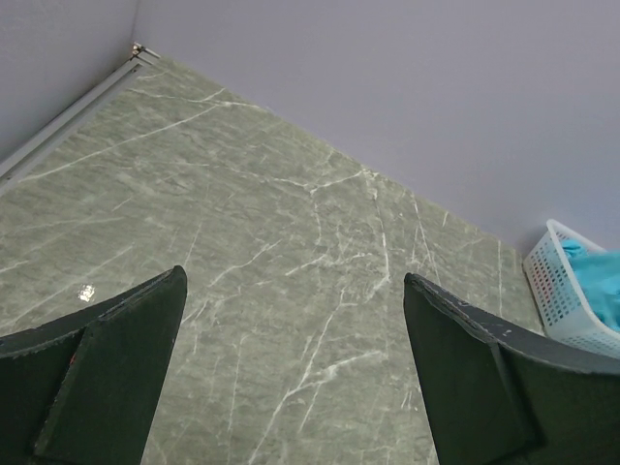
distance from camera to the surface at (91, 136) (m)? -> 0.474
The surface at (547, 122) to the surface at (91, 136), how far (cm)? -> 71.4
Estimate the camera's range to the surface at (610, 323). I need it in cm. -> 62.8
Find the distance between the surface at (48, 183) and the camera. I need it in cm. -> 40.8
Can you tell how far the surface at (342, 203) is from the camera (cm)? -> 64.0
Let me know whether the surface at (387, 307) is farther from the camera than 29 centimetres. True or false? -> True
